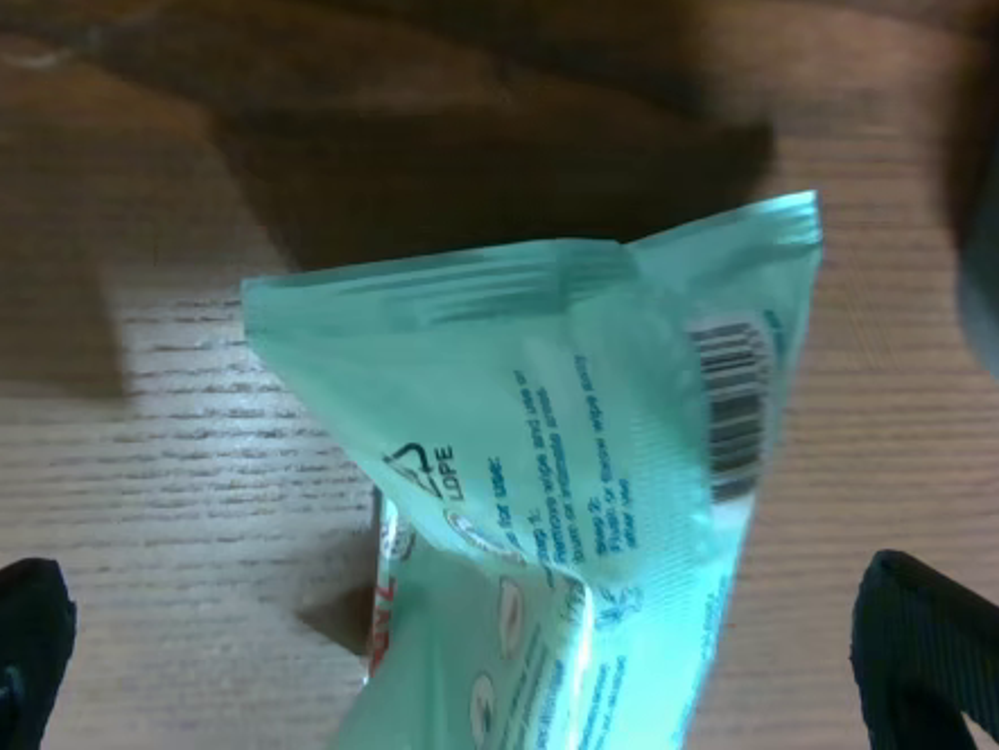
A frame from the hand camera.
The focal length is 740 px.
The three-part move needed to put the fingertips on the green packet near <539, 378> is 1 inch right, 1 inch up and 0 inches forward.
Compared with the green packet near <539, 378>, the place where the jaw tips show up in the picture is lower.
